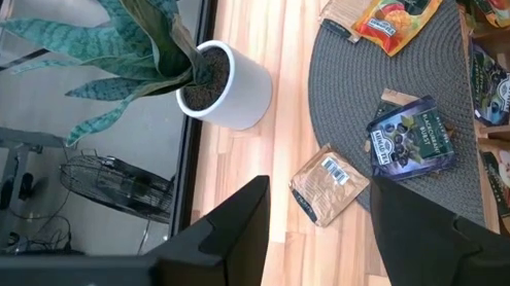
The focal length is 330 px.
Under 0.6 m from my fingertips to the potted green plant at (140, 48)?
Yes.

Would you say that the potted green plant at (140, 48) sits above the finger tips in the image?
Yes.

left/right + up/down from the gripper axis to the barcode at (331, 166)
3.0 cm to the right, 9.2 cm down.

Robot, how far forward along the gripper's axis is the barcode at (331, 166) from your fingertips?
21.4 cm.

